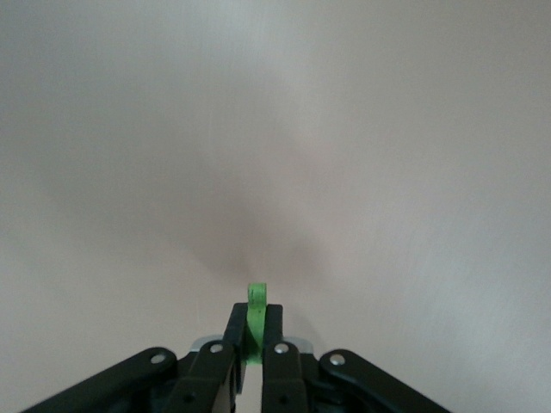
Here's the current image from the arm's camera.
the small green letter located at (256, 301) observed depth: 15.2 centimetres
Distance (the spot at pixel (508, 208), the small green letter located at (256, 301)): 14.9 centimetres
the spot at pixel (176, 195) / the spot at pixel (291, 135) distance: 7.9 centimetres
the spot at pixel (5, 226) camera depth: 21.9 centimetres
